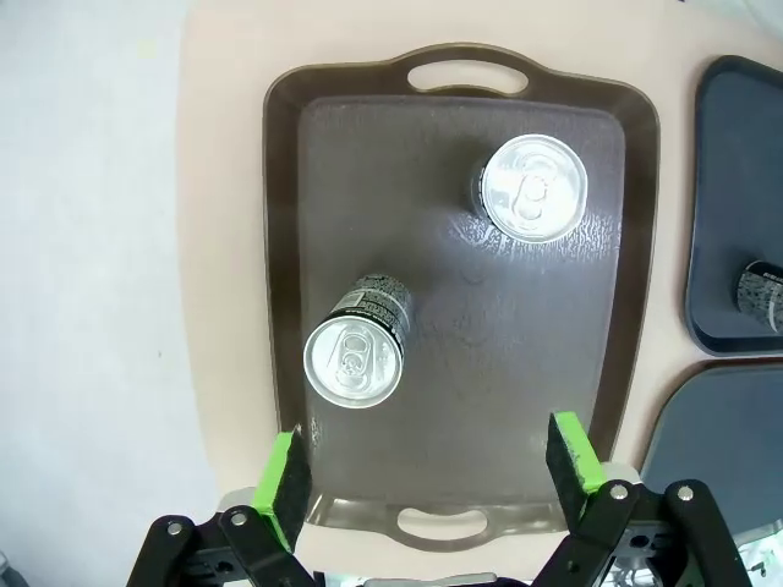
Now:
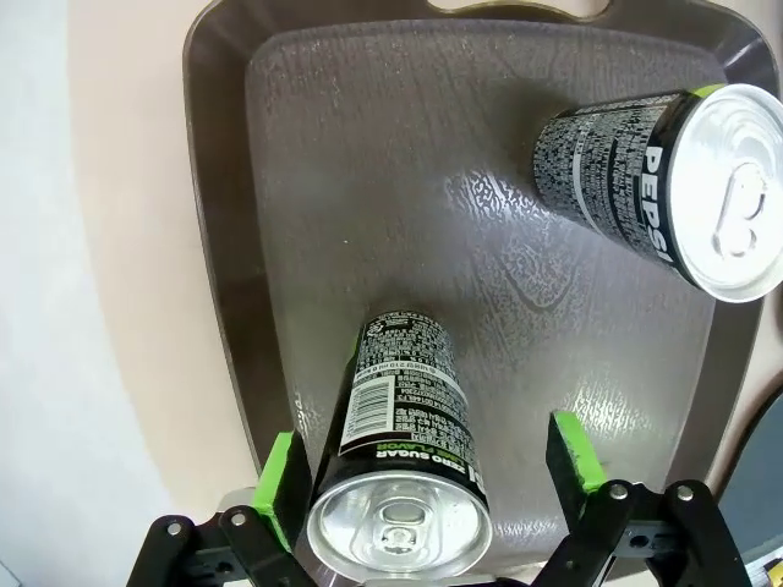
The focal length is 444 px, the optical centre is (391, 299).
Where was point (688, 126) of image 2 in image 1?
[496, 157]
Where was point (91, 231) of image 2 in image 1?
[182, 207]
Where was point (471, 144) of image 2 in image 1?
[432, 175]
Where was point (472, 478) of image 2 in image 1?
[396, 336]
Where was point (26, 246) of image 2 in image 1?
[127, 212]
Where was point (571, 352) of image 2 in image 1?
[497, 319]
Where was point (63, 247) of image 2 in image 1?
[158, 216]
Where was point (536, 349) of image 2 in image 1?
[471, 313]
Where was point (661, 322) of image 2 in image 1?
[567, 304]
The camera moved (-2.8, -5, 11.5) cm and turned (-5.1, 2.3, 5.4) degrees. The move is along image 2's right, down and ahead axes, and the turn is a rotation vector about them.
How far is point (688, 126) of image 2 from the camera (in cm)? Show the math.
Match in image 1: (496, 157)
Lens distortion: too large to triangulate
Estimated depth ≈ 7.2 cm
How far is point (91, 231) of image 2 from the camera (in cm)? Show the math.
Match in image 1: (182, 207)
Lens distortion: too large to triangulate
Estimated depth ≈ 20.3 cm
